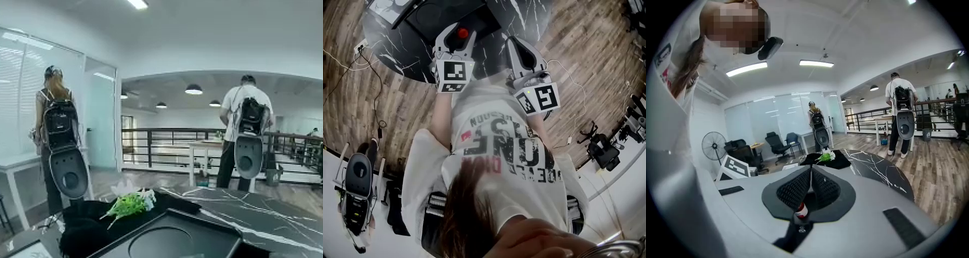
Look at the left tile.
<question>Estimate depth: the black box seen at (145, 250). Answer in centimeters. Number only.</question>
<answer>17.9</answer>
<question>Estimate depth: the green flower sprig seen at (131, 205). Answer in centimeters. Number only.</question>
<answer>40.8</answer>
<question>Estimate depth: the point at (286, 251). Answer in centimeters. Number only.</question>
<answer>17.5</answer>
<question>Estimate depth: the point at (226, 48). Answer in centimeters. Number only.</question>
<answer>300.7</answer>
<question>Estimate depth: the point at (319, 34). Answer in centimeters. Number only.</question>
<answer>215.3</answer>
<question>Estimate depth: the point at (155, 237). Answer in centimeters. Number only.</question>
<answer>20.2</answer>
